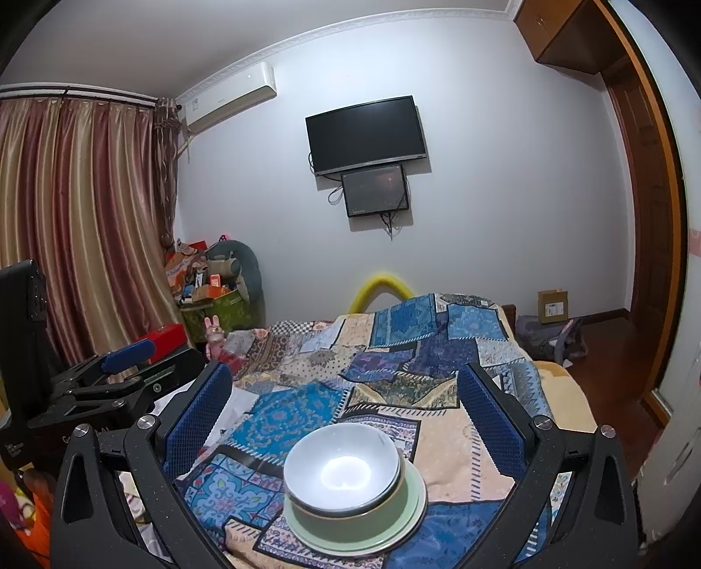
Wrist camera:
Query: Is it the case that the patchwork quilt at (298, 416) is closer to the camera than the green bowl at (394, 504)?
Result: Nope
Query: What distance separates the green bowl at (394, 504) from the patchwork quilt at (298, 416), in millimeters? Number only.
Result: 337
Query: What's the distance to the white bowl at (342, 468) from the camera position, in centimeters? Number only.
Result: 32.2
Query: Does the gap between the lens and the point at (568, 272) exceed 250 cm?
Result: Nope
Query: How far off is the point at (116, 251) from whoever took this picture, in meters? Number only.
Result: 1.373
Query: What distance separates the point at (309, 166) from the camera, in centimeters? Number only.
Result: 171.8
